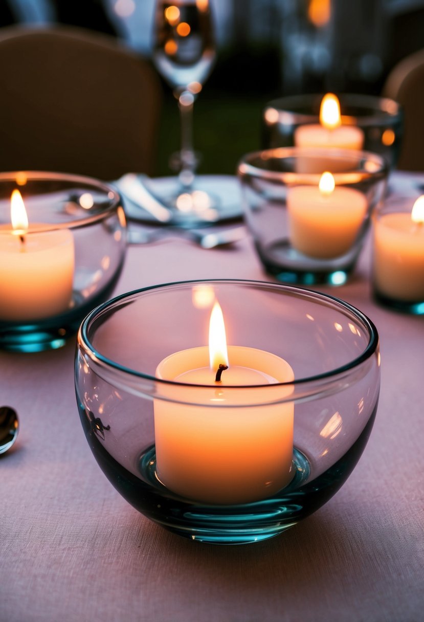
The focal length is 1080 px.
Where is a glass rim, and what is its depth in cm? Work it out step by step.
Pixel: (188, 385)
Endpoints: (79, 333), (377, 336)
Size in pixels = √((377 - 79)² + (336 - 333)²) = 298 px
Actual size ≈ 11.4 cm
Depth = focal length × actual size / size in pixels = 1080 × 11.4 / 298 = 41.3 cm
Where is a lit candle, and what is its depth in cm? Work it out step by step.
Pixel: (225, 427)
Endpoints: (216, 302), (227, 502)
Size in pixels = √((227 - 216)² + (502 - 302)²) = 200 px
Actual size ≈ 7.6 cm
Depth = focal length × actual size / size in pixels = 1080 × 7.6 / 200 = 41.0 cm
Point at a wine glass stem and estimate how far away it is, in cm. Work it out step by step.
Pixel: (186, 140)
Endpoints: (185, 91), (186, 190)
Size in pixels = √((186 - 185)² + (190 - 91)²) = 99 px
Actual size ≈ 7.7 cm
Depth = focal length × actual size / size in pixels = 1080 × 7.7 / 99 = 84.0 cm
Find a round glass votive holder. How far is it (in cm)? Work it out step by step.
Pixel: (224, 422)
Endpoints: (77, 402), (375, 404)
Size in pixels = √((375 - 77)² + (404 - 402)²) = 298 px
Actual size ≈ 11.5 cm
Depth = focal length × actual size / size in pixels = 1080 × 11.5 / 298 = 41.7 cm
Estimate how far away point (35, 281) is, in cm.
55.2
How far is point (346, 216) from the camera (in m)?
0.652
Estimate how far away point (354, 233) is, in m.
0.652
